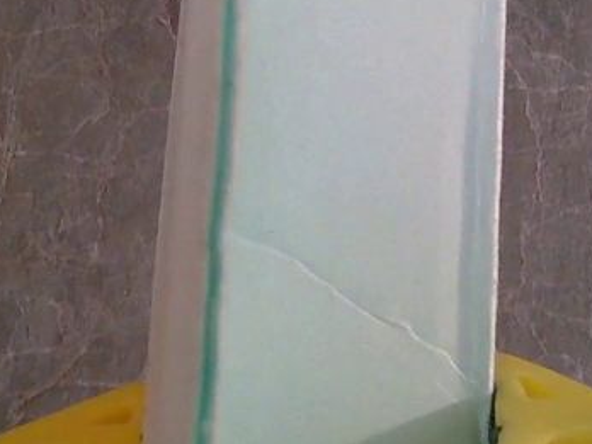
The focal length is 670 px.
dist pixel (552, 189) to pixel (7, 381)?
A. 16 cm B. 29 cm C. 53 cm
A
dist pixel (453, 351) to pixel (216, 410)?
A. 4 cm B. 3 cm
B
dist pixel (21, 114) to pixel (276, 140)?
A. 15 cm B. 9 cm
A
What's the z-distance of pixel (453, 351) from the camera?
A. 15 cm B. 8 cm
B
Quick one: pixel (546, 421) or pixel (21, 114), which is farther out from the camera?
A. pixel (21, 114) B. pixel (546, 421)
A
Say the depth of pixel (216, 410).
A. 4 cm B. 7 cm
B
Which is closest to the camera between pixel (276, 140) and pixel (7, 381)?
A. pixel (276, 140) B. pixel (7, 381)
A
Tell me the distance from the camera to pixel (552, 189).
A. 62 cm B. 41 cm C. 18 cm D. 27 cm
C
